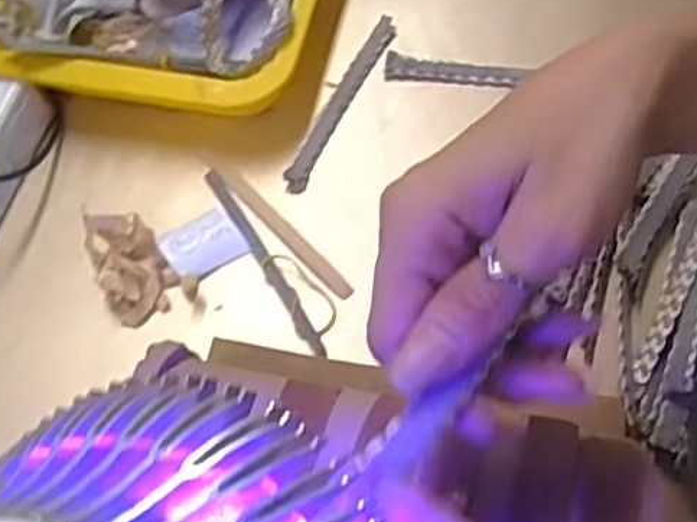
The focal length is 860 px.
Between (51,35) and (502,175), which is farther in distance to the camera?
(51,35)

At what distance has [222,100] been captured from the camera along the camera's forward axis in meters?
0.477

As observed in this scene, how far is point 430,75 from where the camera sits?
1.700 ft

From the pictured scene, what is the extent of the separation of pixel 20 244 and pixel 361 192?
0.194 meters

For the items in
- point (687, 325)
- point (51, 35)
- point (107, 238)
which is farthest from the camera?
point (51, 35)

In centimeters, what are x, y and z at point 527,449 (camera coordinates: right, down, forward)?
(6.3, 6.7, 30.3)

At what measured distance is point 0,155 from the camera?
49.4cm

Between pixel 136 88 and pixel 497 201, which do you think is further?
pixel 136 88

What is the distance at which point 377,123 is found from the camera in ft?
1.684

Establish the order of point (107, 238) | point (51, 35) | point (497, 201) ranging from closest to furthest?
point (497, 201) < point (107, 238) < point (51, 35)

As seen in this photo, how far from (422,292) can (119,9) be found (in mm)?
370

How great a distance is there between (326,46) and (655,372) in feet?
0.892

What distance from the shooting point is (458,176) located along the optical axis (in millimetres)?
242

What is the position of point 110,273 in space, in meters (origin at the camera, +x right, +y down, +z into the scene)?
(-0.125, 0.006, 0.454)

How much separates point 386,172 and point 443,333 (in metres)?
0.271

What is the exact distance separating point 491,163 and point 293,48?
27.6 cm

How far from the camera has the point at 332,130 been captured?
508 millimetres

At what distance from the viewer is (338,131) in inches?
20.02

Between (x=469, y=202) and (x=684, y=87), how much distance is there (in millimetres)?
84

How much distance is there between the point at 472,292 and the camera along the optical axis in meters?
0.235

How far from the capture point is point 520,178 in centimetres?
23.8

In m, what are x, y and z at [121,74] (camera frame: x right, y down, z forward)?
(-0.128, -0.106, 0.488)

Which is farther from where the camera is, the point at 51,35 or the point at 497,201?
the point at 51,35
